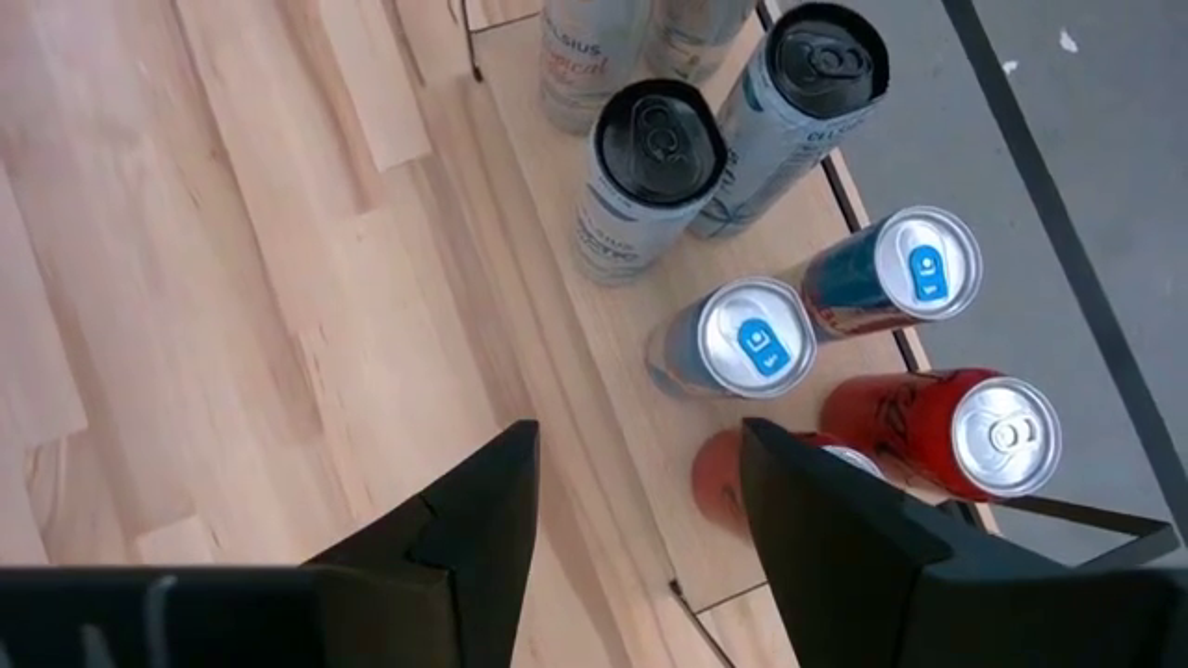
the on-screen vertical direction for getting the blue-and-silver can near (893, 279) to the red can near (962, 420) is down
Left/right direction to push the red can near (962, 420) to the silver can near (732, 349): left.
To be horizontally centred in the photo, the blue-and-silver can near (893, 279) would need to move left.
